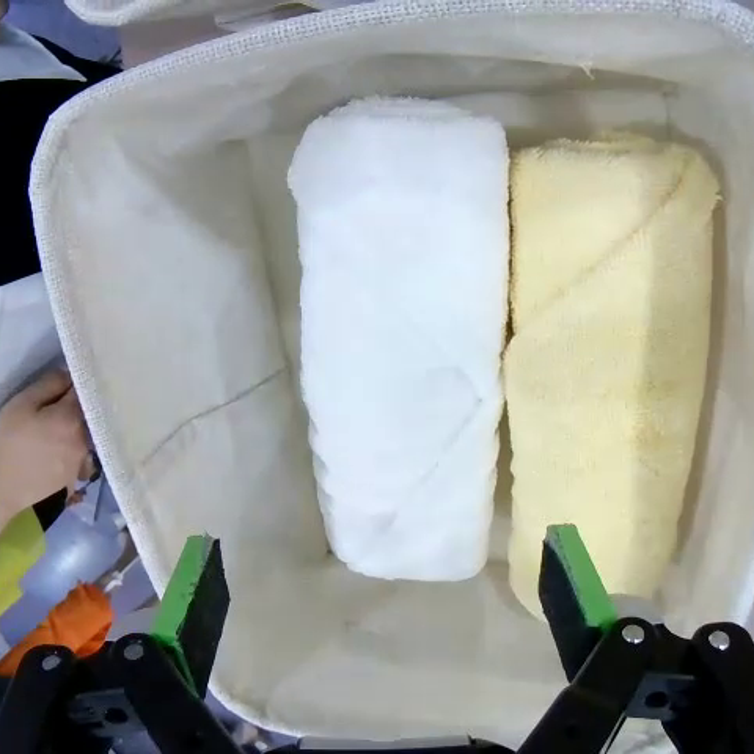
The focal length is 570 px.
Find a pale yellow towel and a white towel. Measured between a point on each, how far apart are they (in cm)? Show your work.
Pale yellow towel: pixel (607, 363), depth ~ 19.2 cm
White towel: pixel (402, 332), depth ~ 20.6 cm
Difference in the image plane ~ 7.4 cm
Depth difference = 20.6 - 19.2 = 1.4 cm
Straight-line distance = sqrt(difference in the image plane**2 + depth difference**2) = sqrt(7.4**2 + 1.4**2) = 7.5 cm
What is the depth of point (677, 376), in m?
0.190
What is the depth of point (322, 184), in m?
0.189
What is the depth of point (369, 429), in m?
0.229
